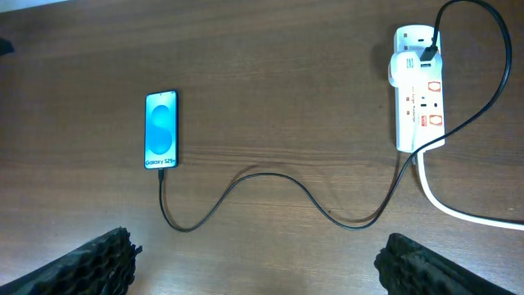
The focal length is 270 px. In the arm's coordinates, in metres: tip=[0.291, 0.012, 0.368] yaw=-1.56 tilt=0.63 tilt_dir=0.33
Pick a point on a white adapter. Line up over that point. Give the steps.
White adapter: pixel (408, 63)
Going straight down, the gripper lands at: (310, 202)
Offset right in the image ≈ 0.153 m
Offset up in the image ≈ 0.208 m
Image right, in the arm's axes = (cos(yaw), sin(yaw)) = (cos(-1.56), sin(-1.56)) = (0.011, -1.000)
Image up, in the arm's axes = (-sin(yaw), cos(yaw)) = (1.000, 0.011)
Move = offset right * image right + offset up * image up = 0.153 * (0.011, -1.000) + 0.208 * (1.000, 0.011) = (0.210, -0.151) m
Target = tip + move = (0.291, 0.012) + (0.210, -0.151) = (0.501, -0.139) m
Length of the move = sqrt(0.210^2 + (-0.151)^2) = 0.259 m
Lined up already (within 0.02 m)? 0.259 >= 0.02, so no
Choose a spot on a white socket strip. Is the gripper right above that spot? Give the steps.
White socket strip: pixel (421, 97)
Going straight down, the gripper lands at: (310, 202)
Offset right in the image ≈ 0.178 m
Offset up in the image ≈ 0.164 m
Image right, in the arm's axes = (cos(yaw), sin(yaw)) = (cos(-1.56), sin(-1.56)) = (0.011, -1.000)
Image up, in the arm's axes = (-sin(yaw), cos(yaw)) = (1.000, 0.011)
Move = offset right * image right + offset up * image up = 0.178 * (0.011, -1.000) + 0.164 * (1.000, 0.011) = (0.166, -0.176) m
Target = tip + move = (0.291, 0.012) + (0.166, -0.176) = (0.457, -0.164) m
Length of the move = sqrt(0.166^2 + (-0.176)^2) = 0.242 m
Lined up (within 0.02 m)? 0.242 >= 0.02, so no
